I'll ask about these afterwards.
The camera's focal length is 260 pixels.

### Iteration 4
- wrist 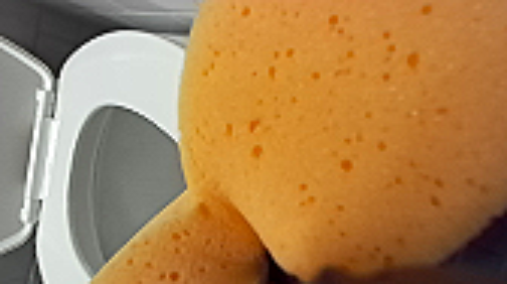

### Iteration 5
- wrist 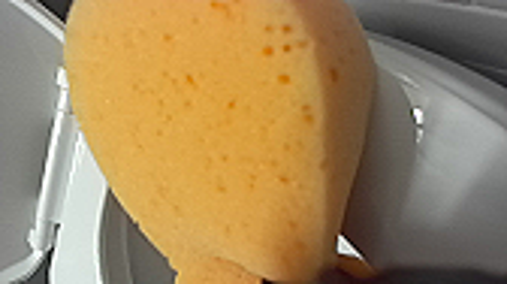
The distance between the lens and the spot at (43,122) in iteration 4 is 0.395 m.
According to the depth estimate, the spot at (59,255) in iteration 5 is 0.300 m from the camera.
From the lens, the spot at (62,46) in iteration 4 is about 0.586 m away.
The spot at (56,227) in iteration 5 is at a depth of 0.299 m.
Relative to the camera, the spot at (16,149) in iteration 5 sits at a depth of 0.272 m.
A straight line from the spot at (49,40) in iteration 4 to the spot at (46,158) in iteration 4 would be 0.332 m long.
